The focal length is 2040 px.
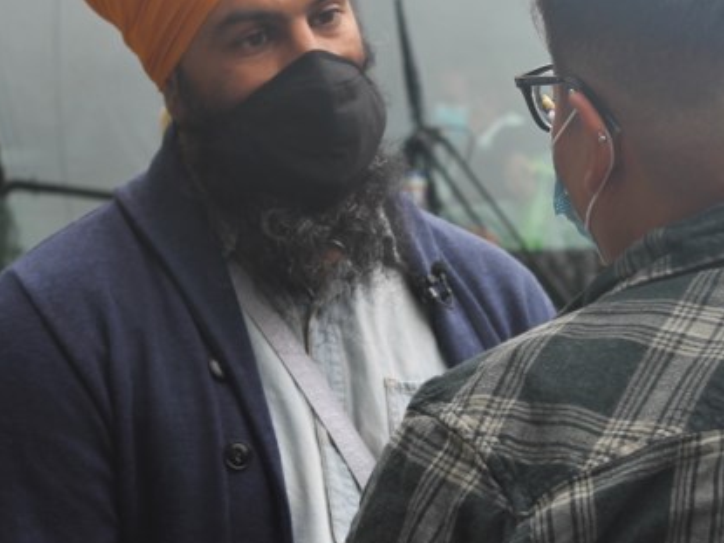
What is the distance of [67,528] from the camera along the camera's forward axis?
229cm

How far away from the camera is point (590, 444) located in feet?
4.99

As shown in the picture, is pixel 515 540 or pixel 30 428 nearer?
pixel 515 540

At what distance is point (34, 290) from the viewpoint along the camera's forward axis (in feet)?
7.81

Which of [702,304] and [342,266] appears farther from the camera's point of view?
[342,266]

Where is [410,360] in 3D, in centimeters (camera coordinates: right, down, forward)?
(6, 11, 261)

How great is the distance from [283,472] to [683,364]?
903 millimetres

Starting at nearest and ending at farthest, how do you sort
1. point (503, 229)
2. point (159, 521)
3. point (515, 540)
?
point (515, 540)
point (159, 521)
point (503, 229)

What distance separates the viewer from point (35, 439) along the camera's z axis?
2309 mm

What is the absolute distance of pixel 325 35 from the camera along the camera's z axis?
2636 mm

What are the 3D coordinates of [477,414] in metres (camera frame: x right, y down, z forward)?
(0.09, 0.11, 1.56)

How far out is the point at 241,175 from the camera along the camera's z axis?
8.43 ft

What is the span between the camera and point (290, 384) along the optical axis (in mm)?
2457

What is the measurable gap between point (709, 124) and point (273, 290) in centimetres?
102

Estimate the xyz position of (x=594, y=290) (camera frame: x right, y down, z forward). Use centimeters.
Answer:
(19, 2, 167)

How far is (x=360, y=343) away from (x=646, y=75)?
1015 millimetres

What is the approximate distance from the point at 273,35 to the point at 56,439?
0.62 meters

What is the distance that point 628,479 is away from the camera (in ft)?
4.94

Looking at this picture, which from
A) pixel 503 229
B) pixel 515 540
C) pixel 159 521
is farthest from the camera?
pixel 503 229

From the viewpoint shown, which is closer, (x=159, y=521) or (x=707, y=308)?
(x=707, y=308)

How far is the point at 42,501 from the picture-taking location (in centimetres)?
230

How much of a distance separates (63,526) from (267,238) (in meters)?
0.47

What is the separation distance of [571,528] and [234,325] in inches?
38.3
